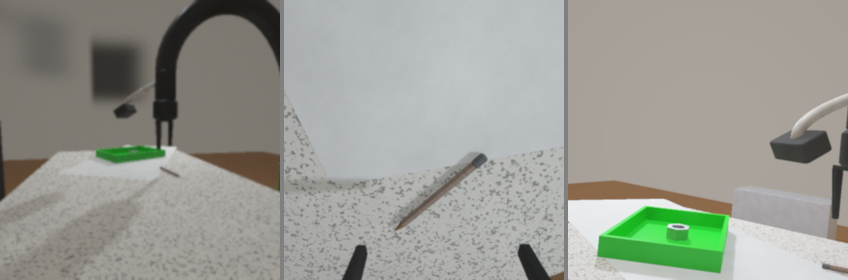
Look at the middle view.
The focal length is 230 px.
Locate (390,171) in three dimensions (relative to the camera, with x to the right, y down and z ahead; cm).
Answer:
(-2.7, 2.5, 17.8)

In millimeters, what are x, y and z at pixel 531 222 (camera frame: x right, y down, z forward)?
(97, 74, 202)

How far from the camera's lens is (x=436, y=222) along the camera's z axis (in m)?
0.202

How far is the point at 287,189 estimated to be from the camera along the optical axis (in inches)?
7.36

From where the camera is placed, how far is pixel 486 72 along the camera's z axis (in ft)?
0.481

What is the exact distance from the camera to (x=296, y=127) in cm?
16.4

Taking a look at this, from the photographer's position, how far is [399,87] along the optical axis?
0.495ft

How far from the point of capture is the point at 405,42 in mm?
140

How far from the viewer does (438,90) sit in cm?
15.2

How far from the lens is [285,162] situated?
0.176 meters

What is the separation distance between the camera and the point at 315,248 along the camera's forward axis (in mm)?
218
